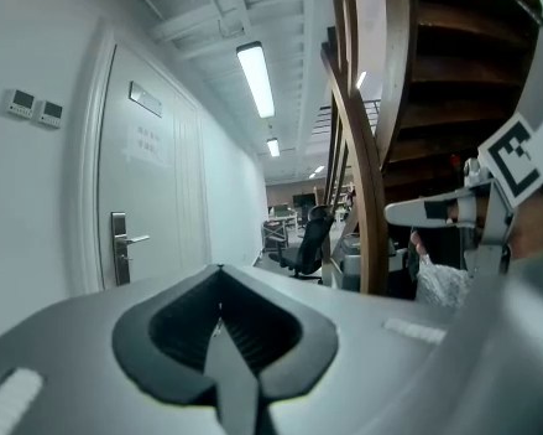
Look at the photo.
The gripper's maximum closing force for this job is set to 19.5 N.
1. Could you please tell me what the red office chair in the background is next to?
The office chair in the background is black, not red, and it stands near the curved wooden staircase.
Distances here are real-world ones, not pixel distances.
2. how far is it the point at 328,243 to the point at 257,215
1.47 metres
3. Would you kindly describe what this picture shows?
A wide-angle indoor view shows a closed door on the left, an office area with a chair in the background, a curved staircase on the right, and parts of a gripper in the foreground.
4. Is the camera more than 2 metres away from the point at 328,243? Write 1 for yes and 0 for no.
1
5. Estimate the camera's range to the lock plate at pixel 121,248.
0.61 metres
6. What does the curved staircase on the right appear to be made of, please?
Brown wood
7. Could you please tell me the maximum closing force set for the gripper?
19.5 N
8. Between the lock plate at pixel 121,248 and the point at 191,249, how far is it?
0.59 metres
